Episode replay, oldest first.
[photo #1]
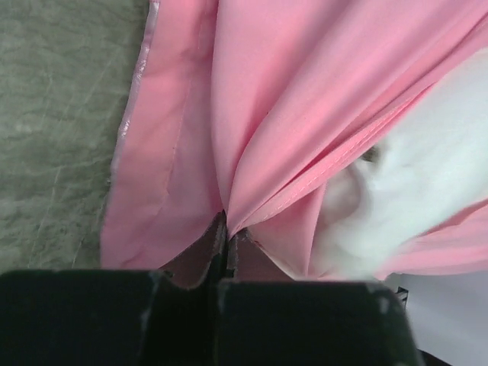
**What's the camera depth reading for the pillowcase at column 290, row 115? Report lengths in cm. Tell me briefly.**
Approximately 12.5 centimetres.

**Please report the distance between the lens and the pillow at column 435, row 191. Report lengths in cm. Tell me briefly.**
16.6 centimetres.

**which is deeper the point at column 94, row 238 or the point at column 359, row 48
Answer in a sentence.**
The point at column 94, row 238 is further away.

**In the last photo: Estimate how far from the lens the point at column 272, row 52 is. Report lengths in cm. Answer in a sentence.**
It's 14.0 centimetres away.

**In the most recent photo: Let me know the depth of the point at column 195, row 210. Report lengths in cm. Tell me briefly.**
19.4 centimetres or so.

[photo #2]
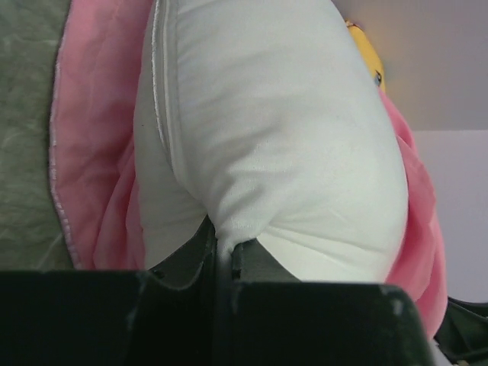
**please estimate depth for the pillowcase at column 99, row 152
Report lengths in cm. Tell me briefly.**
Maybe 24.3 centimetres.

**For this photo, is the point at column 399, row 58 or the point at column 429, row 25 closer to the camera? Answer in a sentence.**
Pretty sure it's the point at column 429, row 25.

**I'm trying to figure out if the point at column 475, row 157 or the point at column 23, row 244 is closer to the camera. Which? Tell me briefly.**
The point at column 23, row 244, I think.

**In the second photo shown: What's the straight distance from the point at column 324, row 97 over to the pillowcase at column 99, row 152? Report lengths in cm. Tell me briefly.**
18.4 centimetres or so.

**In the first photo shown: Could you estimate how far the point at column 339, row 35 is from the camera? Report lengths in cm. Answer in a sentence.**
It's 12.6 centimetres away.

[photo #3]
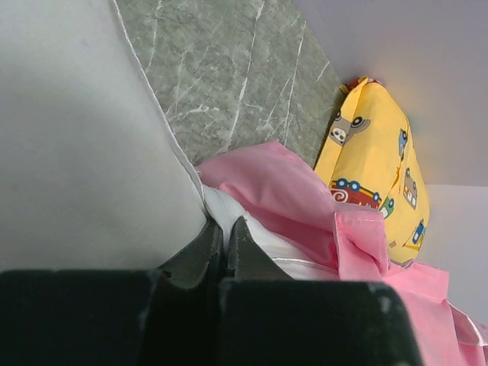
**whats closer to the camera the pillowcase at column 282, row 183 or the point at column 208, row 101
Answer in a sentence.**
That's the pillowcase at column 282, row 183.

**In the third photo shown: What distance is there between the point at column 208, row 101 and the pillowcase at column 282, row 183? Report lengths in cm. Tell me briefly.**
approx 16.9 centimetres

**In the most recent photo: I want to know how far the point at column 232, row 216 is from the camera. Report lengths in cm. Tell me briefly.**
Approximately 14.2 centimetres.

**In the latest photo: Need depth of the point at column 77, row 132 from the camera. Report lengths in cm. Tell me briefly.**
Roughly 16.0 centimetres.

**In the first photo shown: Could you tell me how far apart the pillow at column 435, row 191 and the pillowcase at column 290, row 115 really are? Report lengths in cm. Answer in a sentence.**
I'd say 10.2 centimetres.

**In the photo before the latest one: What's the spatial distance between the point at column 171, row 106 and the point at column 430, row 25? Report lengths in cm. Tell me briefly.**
About 61.4 centimetres.

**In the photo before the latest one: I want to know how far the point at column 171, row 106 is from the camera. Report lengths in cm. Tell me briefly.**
Close to 13.7 centimetres.

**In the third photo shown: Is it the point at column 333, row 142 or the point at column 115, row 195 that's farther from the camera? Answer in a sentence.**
It would be the point at column 333, row 142.

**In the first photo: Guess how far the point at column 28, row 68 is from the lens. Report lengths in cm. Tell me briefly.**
Looks like 15.2 centimetres.

